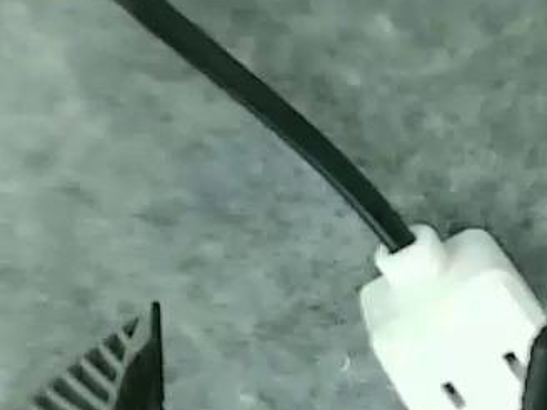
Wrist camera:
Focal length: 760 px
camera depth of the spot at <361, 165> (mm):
134
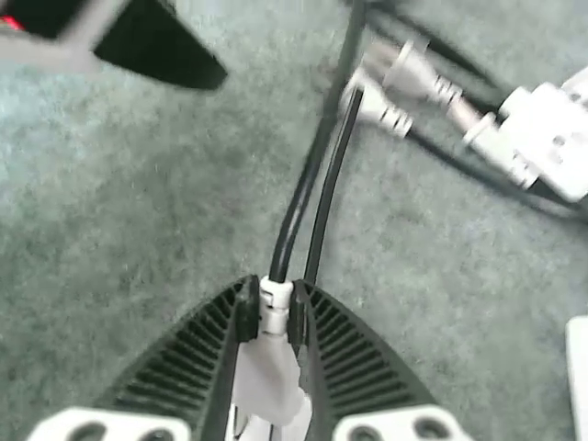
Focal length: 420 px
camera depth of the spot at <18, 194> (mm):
170
